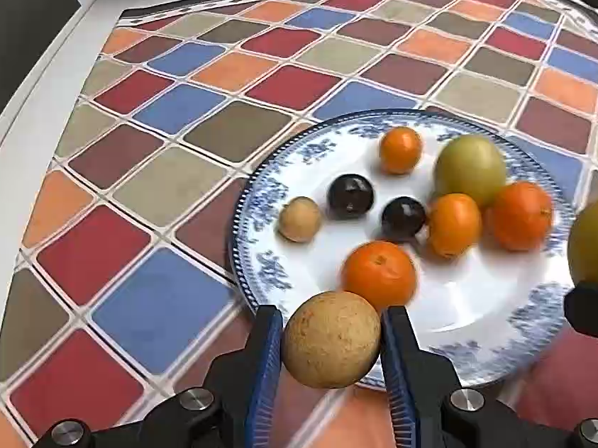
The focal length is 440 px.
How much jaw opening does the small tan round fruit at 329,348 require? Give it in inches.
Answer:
1.0 inches.
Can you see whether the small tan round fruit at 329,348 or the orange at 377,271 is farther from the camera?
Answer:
The orange.
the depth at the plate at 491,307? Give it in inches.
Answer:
8.8 inches.
